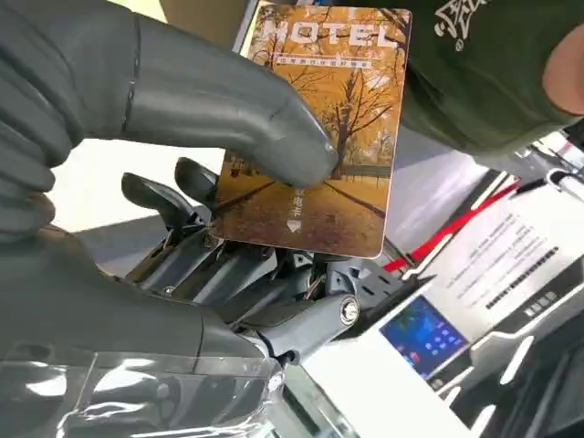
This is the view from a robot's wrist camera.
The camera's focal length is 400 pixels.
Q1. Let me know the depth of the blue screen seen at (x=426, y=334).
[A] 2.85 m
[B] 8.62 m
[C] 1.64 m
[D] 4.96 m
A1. B

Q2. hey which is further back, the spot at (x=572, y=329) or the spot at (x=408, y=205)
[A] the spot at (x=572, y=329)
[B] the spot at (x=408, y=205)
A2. A

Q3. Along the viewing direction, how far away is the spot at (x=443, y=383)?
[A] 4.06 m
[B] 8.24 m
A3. B

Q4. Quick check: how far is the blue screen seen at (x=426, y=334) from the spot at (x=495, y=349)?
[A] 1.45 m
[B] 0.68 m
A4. A

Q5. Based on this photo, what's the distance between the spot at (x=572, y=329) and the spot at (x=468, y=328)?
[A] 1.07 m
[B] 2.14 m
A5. B

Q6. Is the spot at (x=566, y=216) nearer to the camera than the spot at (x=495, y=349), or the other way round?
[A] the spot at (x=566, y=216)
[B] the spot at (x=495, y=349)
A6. A

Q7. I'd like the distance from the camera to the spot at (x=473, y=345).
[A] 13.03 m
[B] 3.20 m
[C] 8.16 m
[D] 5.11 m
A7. C

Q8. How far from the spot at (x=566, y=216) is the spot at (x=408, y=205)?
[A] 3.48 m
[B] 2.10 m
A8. A

